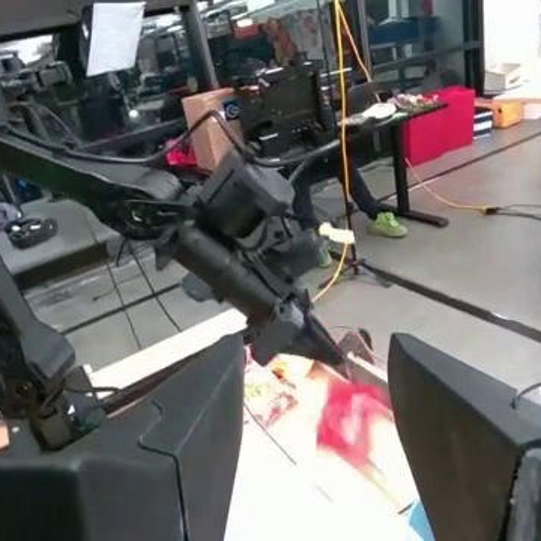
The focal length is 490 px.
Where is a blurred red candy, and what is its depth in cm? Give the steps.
Pixel: (355, 414)
Edge pixels: (322, 409), (370, 427)
Apparent size = √((370 − 322)² + (427 − 409)²) = 51 px
Real size ≈ 6.3 cm
Depth = focal length × real size ÷ apparent size = 490 × 6.3 ÷ 51 = 60.5 cm
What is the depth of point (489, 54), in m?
4.995
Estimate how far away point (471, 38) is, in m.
4.985
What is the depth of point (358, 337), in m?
0.706
